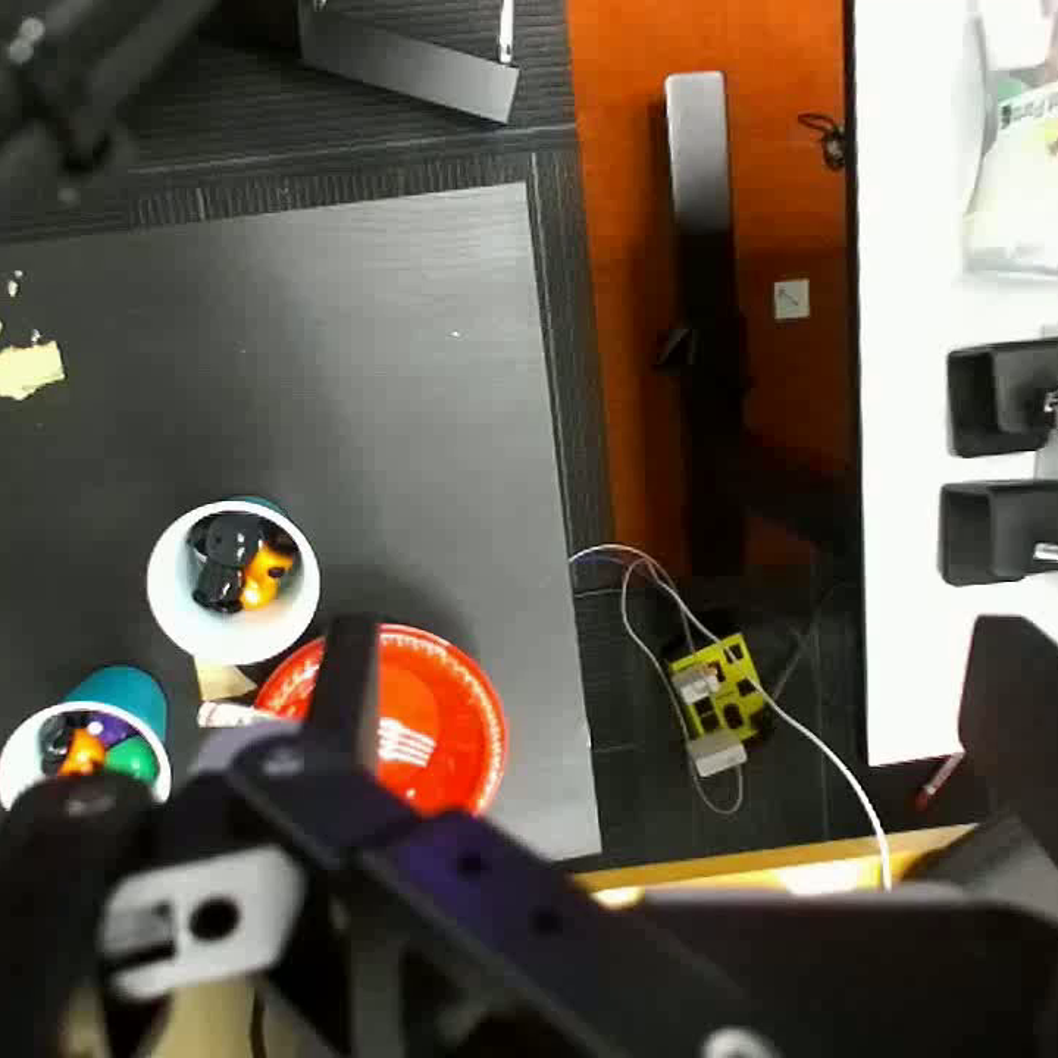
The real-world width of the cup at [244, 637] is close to ten centimetres.
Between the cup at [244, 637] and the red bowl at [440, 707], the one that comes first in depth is the cup.
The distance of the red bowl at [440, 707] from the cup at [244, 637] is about eighteen centimetres.
